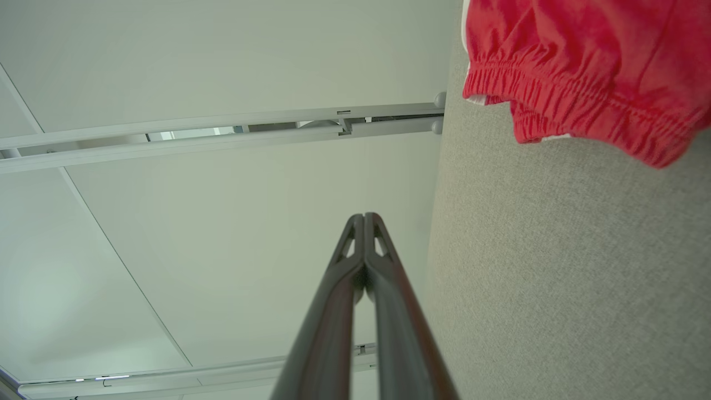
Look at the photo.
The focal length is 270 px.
1. Give me the range from the camera to pixel (494, 239). Measure in mm. Reply in plain English.
The depth is 271 mm.
2. How far would I have to move to get from pixel (494, 239) to the pale wall panels at (222, 55) in a straight line in mm? Reply in plain English.
Approximately 683 mm.
3. I need to know: is the pale wall panels at (222, 55) over 1000 mm from the camera?
no
4. Does the camera see pixel (83, 150) at a greater distance than pixel (637, 335)?
yes
5. Which is nearest the camera out of pixel (398, 126) and pixel (462, 247)? Reply in plain English.
pixel (462, 247)
6. Camera distance of pixel (216, 355) in mm? Reply in plain English.
Roughly 1190 mm.
